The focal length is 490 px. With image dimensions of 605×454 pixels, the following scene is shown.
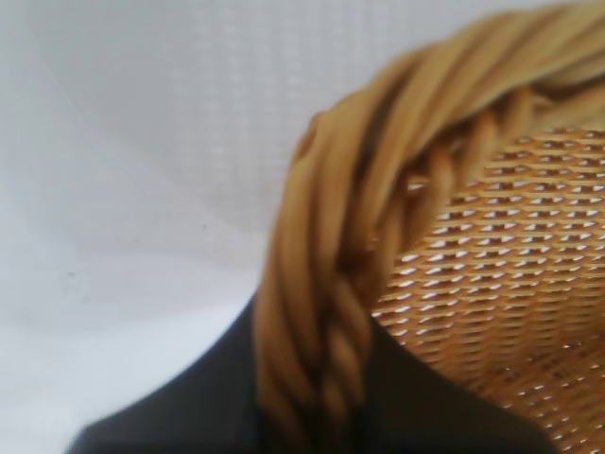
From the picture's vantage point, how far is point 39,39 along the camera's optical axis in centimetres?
17.4

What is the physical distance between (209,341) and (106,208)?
8.1cm

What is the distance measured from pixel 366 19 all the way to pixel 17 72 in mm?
141

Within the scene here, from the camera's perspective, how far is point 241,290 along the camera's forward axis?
233mm

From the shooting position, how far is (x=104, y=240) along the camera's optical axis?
202 millimetres

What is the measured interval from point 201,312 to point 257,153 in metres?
0.079

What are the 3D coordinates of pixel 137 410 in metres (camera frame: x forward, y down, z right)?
(0.064, 0.026, -0.022)

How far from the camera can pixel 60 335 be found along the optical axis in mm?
206

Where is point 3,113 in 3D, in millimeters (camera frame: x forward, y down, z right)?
(176, -36, -109)

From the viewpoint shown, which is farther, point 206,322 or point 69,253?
point 206,322

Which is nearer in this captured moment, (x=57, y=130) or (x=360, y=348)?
(x=360, y=348)

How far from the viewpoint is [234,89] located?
0.206 meters

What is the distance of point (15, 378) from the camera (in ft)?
0.670

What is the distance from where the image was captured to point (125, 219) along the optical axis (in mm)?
203

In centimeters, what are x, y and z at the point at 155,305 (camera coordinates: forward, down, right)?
(21.9, 4.1, -6.8)

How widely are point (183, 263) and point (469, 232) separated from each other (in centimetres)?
12.4

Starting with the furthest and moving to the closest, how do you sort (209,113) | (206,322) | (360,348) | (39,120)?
(206,322) → (209,113) → (39,120) → (360,348)

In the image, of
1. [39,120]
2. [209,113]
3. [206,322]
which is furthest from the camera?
[206,322]

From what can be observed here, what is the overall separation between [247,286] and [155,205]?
5.9 cm

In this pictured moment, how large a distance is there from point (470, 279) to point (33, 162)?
0.590ft

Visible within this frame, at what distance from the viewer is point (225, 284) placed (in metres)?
0.229

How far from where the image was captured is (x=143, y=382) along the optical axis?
22.8 cm

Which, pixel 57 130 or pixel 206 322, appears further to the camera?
pixel 206 322
